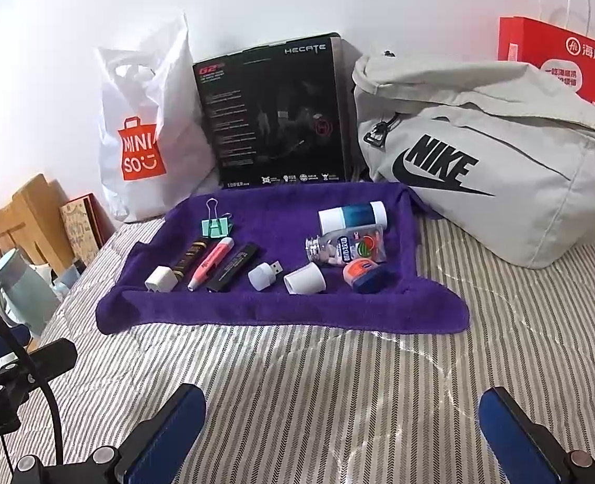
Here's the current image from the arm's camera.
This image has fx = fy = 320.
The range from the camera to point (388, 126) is 40.6 cm.
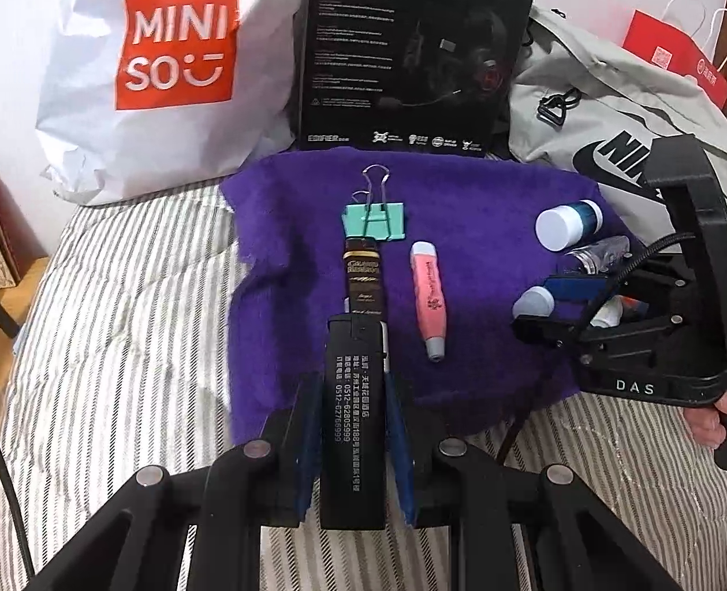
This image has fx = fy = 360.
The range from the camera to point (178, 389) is 17.2 cm.
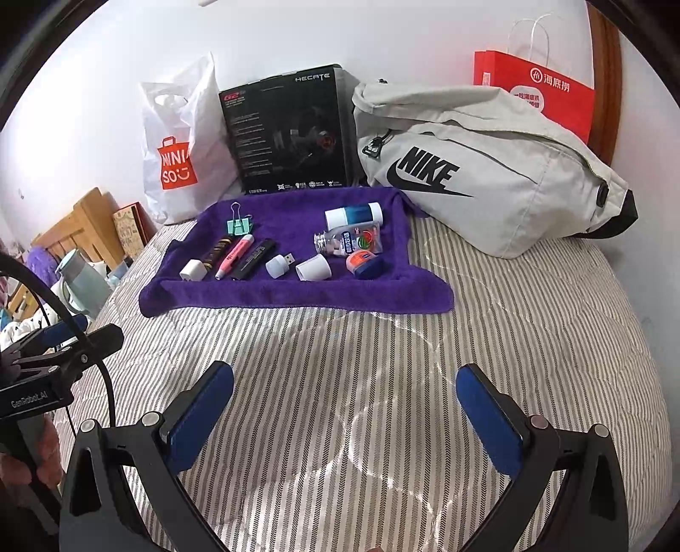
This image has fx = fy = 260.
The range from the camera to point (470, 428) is 17.6 cm.
